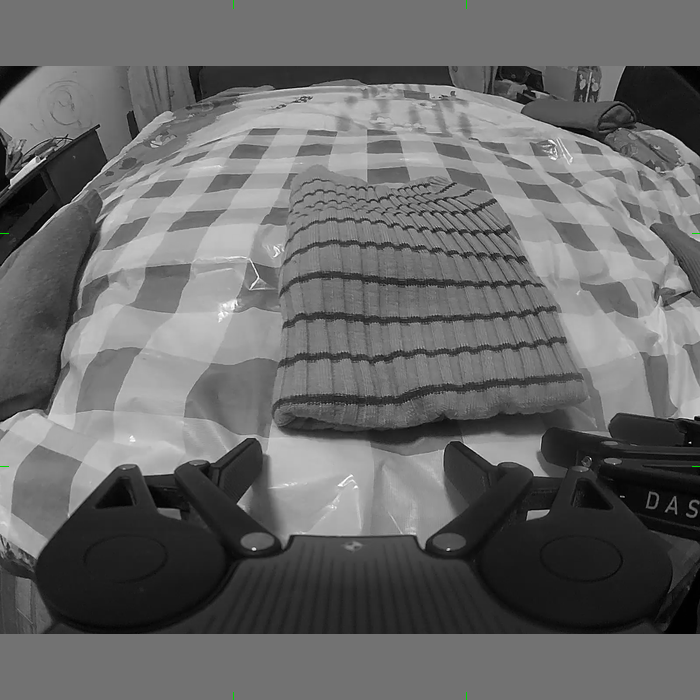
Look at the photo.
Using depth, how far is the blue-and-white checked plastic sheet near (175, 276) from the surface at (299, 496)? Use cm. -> about 23.9cm
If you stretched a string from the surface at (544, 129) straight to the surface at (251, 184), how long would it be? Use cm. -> about 59.5cm
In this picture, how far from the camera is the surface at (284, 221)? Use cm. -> about 30.7cm
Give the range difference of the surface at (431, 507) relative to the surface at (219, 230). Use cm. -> about -14.0cm
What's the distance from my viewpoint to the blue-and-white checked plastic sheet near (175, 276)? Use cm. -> about 26.9cm
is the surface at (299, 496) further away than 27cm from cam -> nope
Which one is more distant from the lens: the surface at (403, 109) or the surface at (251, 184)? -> the surface at (403, 109)
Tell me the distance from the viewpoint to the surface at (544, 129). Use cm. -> about 44.9cm
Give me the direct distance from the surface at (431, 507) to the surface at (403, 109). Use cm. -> about 73.6cm
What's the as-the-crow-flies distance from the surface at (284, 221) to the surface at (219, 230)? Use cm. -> about 6.8cm
